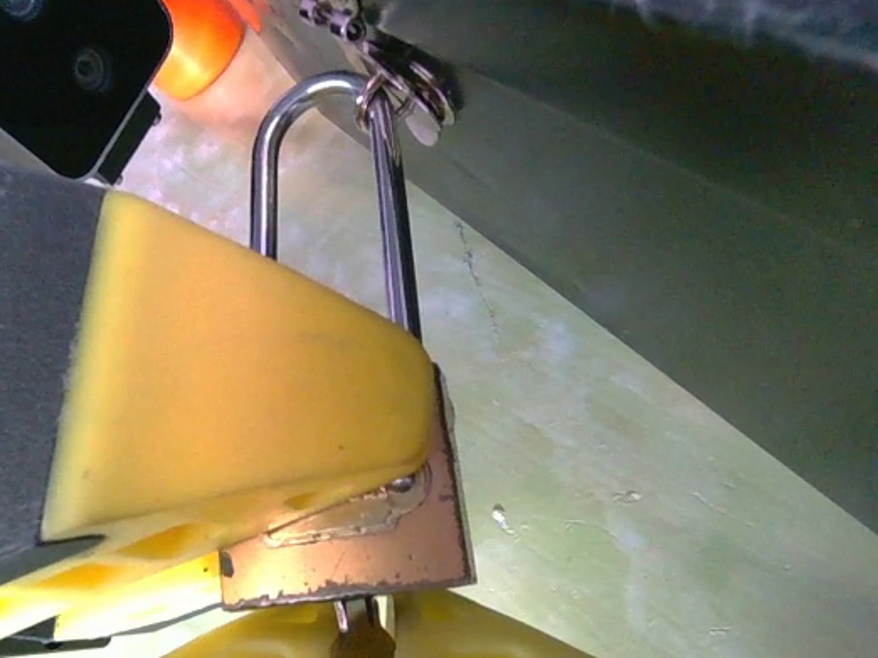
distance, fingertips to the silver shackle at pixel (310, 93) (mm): 80
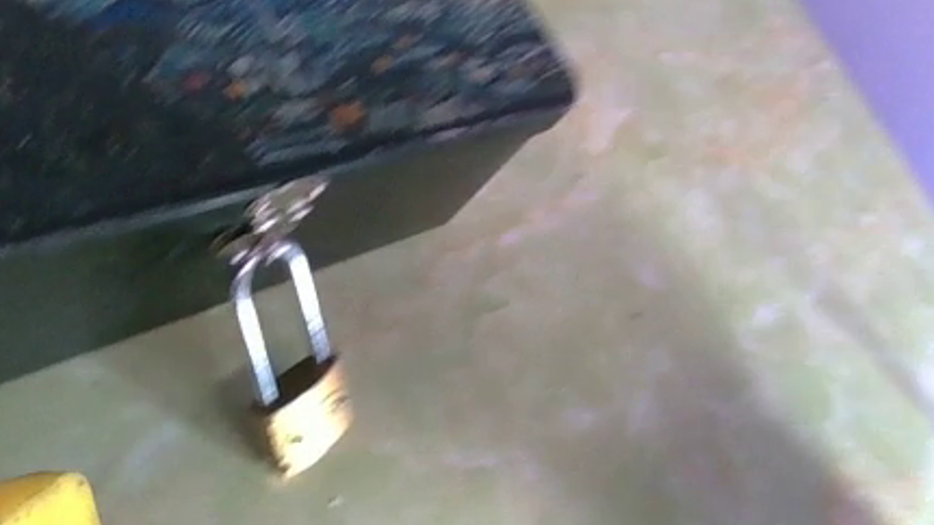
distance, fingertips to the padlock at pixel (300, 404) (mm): 164
